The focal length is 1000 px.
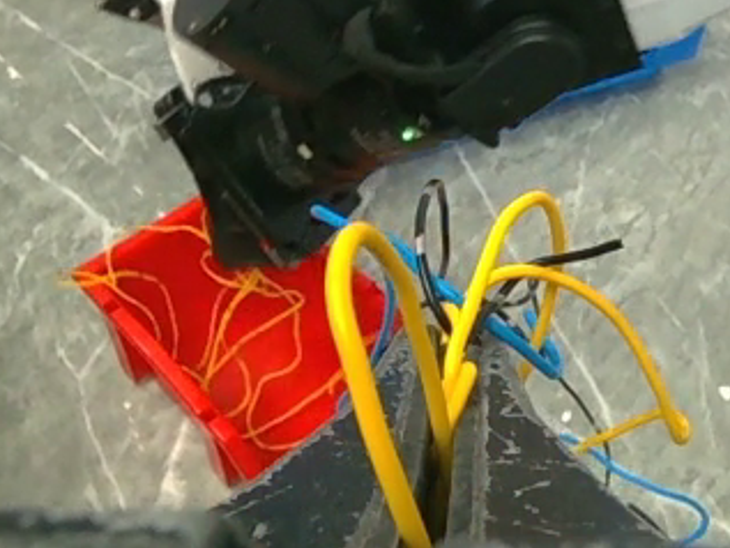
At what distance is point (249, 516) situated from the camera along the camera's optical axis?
0.08 m

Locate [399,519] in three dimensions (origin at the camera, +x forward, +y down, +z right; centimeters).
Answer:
(8.1, 2.0, 0.3)

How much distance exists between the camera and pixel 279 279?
632mm

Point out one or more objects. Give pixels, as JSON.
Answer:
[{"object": "looping yellow cable", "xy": [355, 344]}]

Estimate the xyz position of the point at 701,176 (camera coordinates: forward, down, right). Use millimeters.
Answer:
(720, -73, 253)

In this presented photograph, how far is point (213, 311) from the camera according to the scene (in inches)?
25.40

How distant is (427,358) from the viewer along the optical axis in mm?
118

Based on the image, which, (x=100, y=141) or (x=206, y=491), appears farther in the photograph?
(x=100, y=141)

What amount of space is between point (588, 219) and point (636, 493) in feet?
0.68

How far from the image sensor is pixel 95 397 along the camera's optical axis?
0.62 metres

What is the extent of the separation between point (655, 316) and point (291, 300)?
24.0cm

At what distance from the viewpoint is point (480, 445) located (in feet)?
0.32

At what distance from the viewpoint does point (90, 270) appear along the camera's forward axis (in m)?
0.58

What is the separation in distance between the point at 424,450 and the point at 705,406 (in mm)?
554

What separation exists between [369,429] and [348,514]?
0.047 feet

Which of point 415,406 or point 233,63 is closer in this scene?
point 415,406

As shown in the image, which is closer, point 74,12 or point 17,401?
point 17,401

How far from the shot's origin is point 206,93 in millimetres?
460
